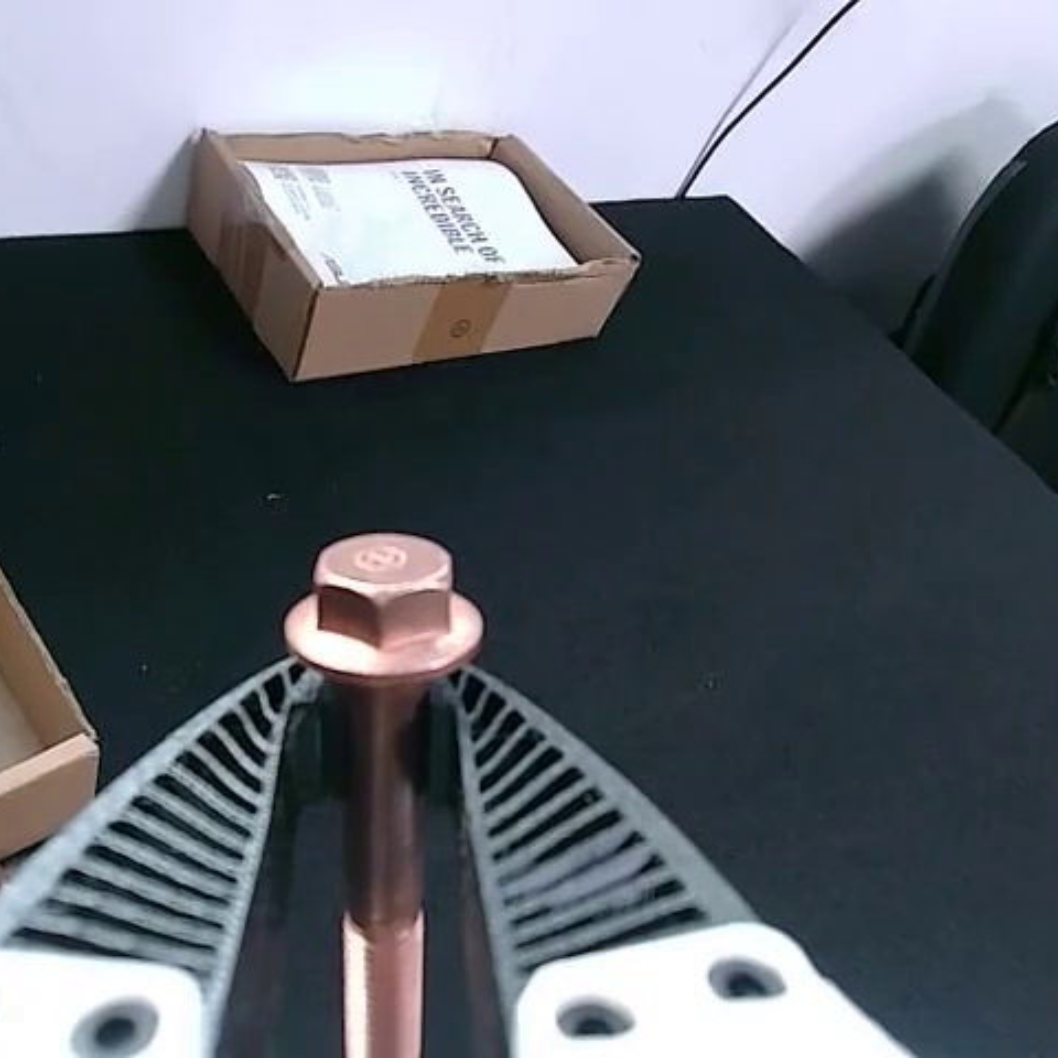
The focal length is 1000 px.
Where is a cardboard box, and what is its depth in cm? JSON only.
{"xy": [318, 329], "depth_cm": 41.0}
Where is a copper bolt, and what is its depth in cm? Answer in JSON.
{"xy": [382, 627], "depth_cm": 11.3}
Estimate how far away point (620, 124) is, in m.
0.606
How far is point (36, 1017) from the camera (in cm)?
6.9
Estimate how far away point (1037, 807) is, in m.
0.430
